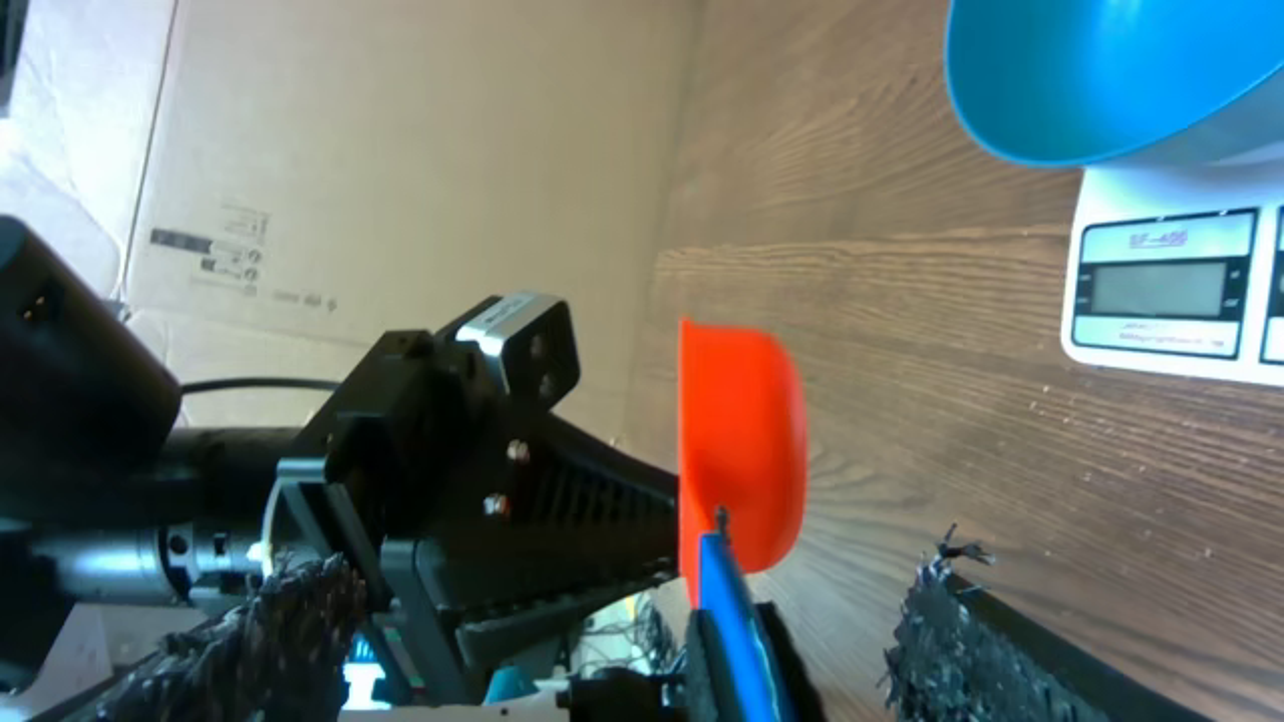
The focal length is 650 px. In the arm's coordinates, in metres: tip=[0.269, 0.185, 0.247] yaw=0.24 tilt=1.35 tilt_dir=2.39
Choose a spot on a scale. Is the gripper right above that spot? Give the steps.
Scale: at (1184, 281)
Spot straight below the gripper: right of the picture
Offset right in the picture ≈ -0.018 m
Offset up in the picture ≈ 0.137 m
Picture right, in the arm's axes = (cos(yaw), sin(yaw)) = (cos(0.24), sin(0.24)) = (0.971, 0.238)
Picture up, in the arm's axes = (-sin(yaw), cos(yaw)) = (-0.238, 0.971)
Move = offset right * picture right + offset up * picture up = -0.018 * (0.971, 0.238) + 0.137 * (-0.238, 0.971) = (-0.050, 0.129) m
New position = tip + move = (0.269, 0.185) + (-0.050, 0.129) = (0.219, 0.314) m
Distance to move = sqrt((-0.050)^2 + 0.129^2) = 0.138 m
Lined up (within 0.02 m)? 0.138 >= 0.02, so no
